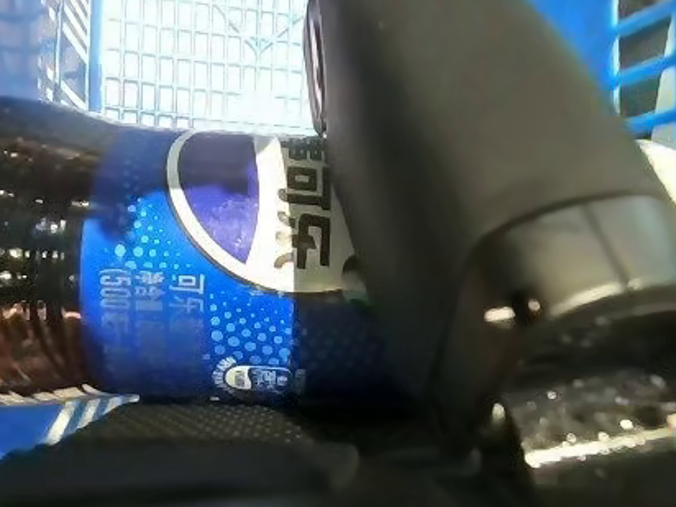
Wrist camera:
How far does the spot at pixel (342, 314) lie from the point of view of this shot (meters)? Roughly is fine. Depth: 0.08 m.
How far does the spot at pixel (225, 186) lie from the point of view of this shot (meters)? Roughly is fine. Depth: 0.08 m.
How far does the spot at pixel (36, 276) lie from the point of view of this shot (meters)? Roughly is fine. Depth: 0.08 m.
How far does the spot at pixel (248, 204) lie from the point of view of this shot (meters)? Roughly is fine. Depth: 0.08 m.
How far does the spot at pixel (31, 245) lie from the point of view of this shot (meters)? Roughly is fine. Depth: 0.08 m.
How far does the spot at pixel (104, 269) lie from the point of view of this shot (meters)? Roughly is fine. Depth: 0.08 m.
